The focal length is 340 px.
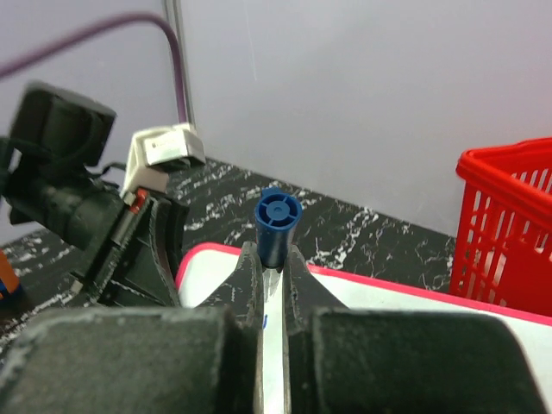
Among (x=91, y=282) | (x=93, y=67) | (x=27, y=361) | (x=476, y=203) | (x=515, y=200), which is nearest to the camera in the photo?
(x=27, y=361)

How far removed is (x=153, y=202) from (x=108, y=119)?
8.7 centimetres

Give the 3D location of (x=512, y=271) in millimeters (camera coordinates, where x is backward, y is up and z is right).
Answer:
(-341, -62, 238)

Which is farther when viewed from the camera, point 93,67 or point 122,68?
point 122,68

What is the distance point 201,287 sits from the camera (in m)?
0.287

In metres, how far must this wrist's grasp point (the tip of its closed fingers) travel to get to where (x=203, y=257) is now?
0.158

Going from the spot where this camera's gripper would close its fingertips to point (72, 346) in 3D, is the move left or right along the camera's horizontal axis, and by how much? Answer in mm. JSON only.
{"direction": "left", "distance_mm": 18}

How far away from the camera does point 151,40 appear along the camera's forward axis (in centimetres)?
77.5

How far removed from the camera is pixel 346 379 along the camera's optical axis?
0.115 ft

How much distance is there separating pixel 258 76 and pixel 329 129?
0.203m

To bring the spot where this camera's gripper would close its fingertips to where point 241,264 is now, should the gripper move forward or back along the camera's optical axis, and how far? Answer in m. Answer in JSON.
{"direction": "back", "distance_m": 0.029}

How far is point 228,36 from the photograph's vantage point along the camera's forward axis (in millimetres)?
744

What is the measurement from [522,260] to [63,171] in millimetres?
430

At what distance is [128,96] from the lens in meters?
0.772

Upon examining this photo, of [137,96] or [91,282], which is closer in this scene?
[91,282]

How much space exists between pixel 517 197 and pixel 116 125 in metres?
0.774

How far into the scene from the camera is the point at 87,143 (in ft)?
0.925

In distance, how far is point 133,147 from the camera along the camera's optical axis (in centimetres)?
27.2

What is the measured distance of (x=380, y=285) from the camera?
25.6 centimetres

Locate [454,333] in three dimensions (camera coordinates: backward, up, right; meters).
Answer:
(-0.033, -0.012, 0.017)

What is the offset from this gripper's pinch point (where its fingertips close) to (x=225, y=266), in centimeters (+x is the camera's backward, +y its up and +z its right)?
(-13.8, -2.8, -4.4)

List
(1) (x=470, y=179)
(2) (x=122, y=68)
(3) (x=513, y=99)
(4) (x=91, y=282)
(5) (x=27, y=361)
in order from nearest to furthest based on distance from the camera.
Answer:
(5) (x=27, y=361) → (4) (x=91, y=282) → (1) (x=470, y=179) → (3) (x=513, y=99) → (2) (x=122, y=68)

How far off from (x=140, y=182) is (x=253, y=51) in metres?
0.554

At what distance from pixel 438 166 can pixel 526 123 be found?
0.473ft

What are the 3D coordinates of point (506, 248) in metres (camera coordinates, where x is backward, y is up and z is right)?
(-0.343, -0.039, 0.233)

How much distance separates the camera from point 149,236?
271mm

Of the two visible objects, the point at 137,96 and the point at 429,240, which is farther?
the point at 137,96
